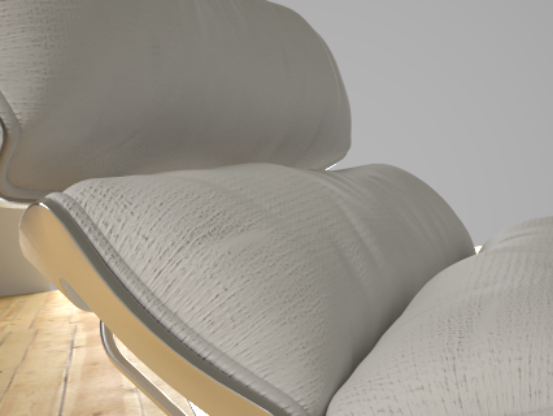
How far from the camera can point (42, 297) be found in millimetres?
5498

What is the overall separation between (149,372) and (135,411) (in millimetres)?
493

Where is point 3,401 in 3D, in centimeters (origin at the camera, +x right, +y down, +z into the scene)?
(-58, 41, 245)

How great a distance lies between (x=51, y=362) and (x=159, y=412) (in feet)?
3.15

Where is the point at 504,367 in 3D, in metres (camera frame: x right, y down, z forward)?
(0.07, 0.05, 0.36)

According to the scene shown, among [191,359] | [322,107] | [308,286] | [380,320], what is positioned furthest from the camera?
[322,107]

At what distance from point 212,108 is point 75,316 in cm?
382

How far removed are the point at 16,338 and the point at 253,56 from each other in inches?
127

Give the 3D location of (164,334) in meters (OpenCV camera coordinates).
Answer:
(-0.04, 0.04, 0.38)

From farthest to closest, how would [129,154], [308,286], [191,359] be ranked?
[129,154]
[308,286]
[191,359]

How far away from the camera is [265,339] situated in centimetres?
38

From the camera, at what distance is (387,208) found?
2.04 ft

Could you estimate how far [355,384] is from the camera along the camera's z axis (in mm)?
383

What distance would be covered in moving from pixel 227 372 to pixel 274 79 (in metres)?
0.32

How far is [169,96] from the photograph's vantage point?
502 millimetres

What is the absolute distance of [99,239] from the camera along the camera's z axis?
0.39 metres

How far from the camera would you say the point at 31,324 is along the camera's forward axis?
4.15 m

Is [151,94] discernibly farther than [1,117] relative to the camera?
Yes

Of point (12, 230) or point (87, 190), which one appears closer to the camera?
point (87, 190)

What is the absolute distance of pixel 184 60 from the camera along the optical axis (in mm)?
508

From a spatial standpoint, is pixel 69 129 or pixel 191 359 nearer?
pixel 191 359

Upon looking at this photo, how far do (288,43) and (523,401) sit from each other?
0.40 m

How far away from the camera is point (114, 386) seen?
8.21 feet
